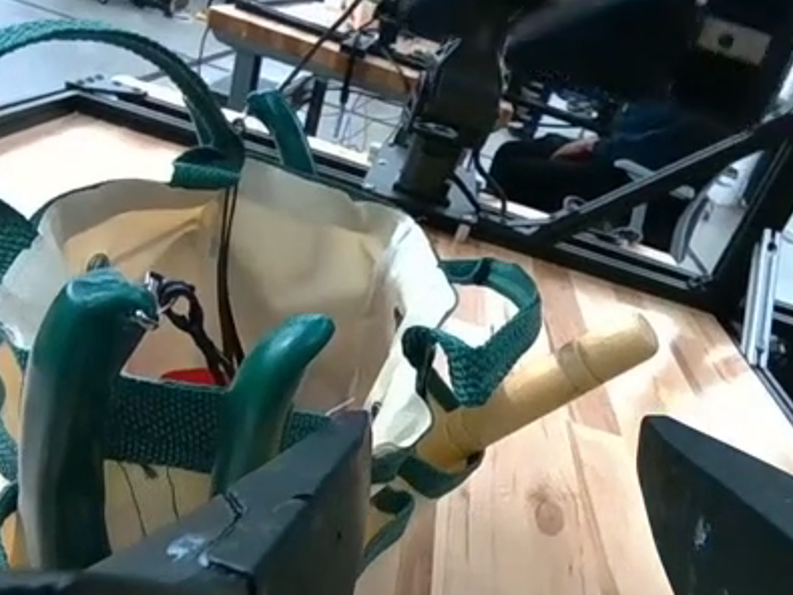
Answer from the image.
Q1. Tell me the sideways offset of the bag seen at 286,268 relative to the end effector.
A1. Left 8 centimeters.

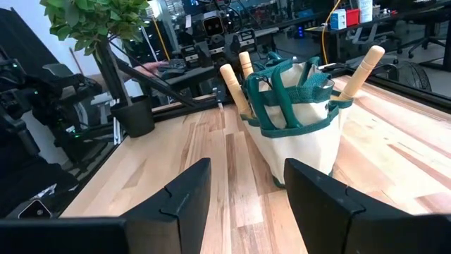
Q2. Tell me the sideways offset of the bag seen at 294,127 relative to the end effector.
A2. Right 7 centimeters.

